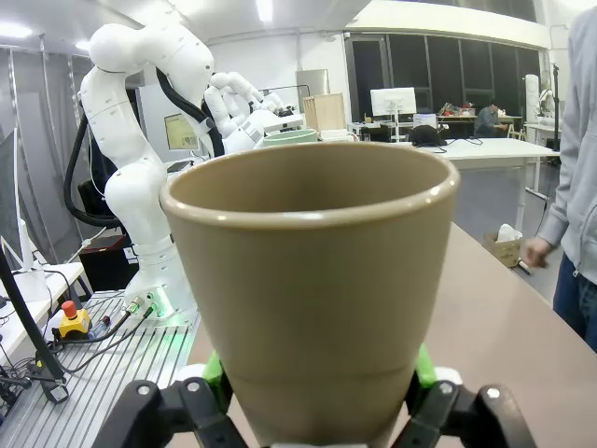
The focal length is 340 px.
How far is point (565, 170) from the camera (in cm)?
57.4
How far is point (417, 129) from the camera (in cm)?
189.5
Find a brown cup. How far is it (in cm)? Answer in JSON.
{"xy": [313, 280], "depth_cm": 5.9}
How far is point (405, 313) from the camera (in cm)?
6.9
